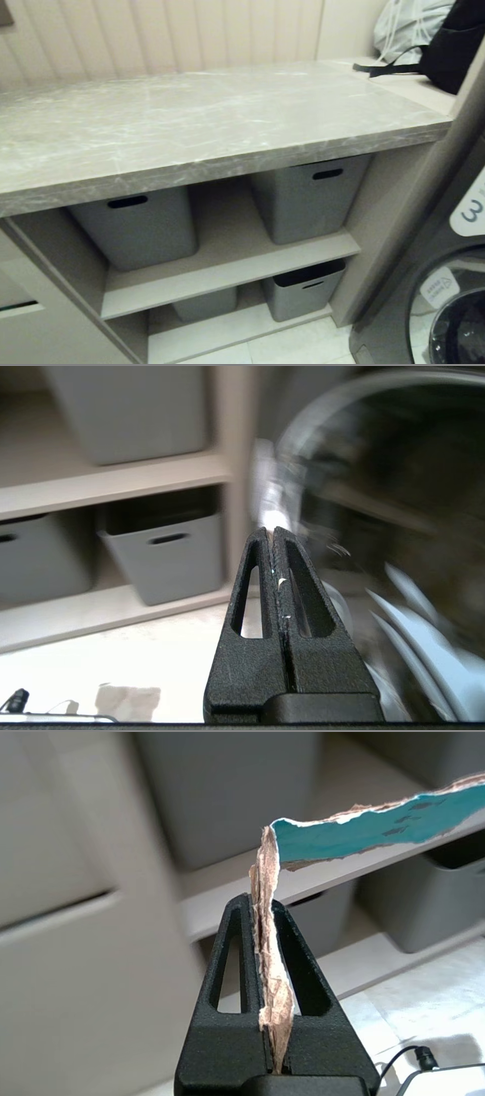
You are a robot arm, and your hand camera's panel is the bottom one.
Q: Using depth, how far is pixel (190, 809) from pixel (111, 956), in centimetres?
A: approx 22.3 centimetres
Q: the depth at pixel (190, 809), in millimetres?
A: Roughly 487 millimetres from the viewpoint.
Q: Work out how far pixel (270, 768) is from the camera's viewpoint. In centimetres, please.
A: Pixel (270, 768) sits about 49.3 centimetres away.
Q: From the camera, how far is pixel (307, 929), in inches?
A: The camera is 31.4 inches from pixel (307, 929).
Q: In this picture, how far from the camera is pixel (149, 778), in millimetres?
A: Somewhere near 453 millimetres.
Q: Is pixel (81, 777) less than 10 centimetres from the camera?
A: No.
